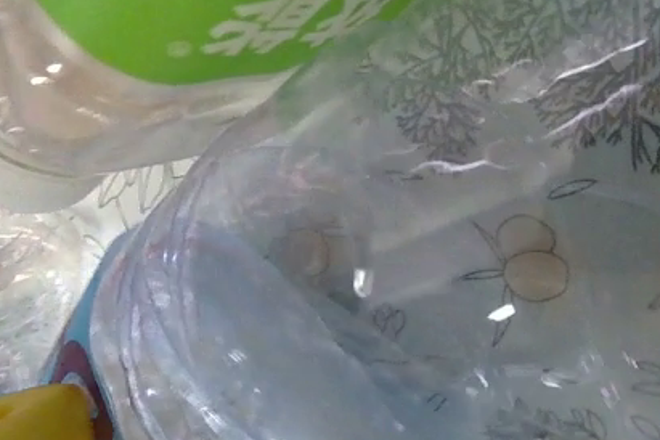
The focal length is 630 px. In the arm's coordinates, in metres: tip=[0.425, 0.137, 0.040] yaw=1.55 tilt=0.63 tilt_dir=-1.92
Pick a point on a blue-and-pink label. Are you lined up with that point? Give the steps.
Blue-and-pink label: pixel (97, 392)
Spot straight below the gripper: (457, 342)
Gap right in the picture ≈ -0.036 m
Gap up in the picture ≈ 0.003 m
Picture right, in the arm's axes = (cos(yaw), sin(yaw)) = (cos(1.55), sin(1.55)) = (0.021, 1.000)
Picture up, in the arm's axes = (-sin(yaw), cos(yaw)) = (-1.000, 0.021)
Move = gap right × picture right + gap up × picture up = -0.036 × (0.021, 1.000) + 0.003 × (-1.000, 0.021) = (-0.004, -0.036) m
Goal = tip + move = (0.425, 0.137) + (-0.004, -0.036) = (0.421, 0.101) m
Length of the move = √((-0.004)² + (-0.036)²) = 0.036 m
Lined up (within 0.02 m)? 0.036 ≥ 0.02, so no
